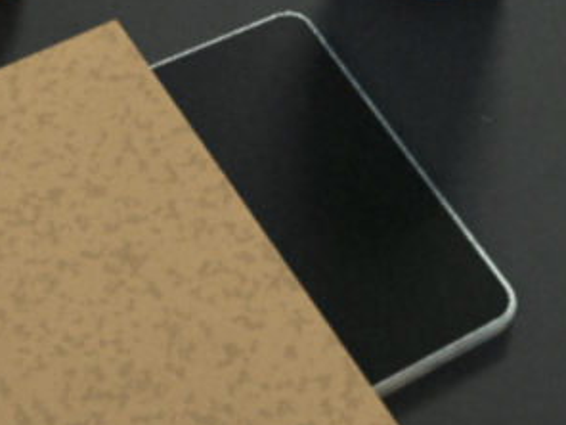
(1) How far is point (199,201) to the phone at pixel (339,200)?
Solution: 7.0 centimeters.
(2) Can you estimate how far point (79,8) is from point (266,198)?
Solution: 11.4 centimeters.
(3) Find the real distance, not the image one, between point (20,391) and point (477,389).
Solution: 13.9 centimeters.
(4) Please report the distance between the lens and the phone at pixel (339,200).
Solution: 38.5 centimeters.
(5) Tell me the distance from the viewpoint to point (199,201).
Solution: 32.9 centimeters.
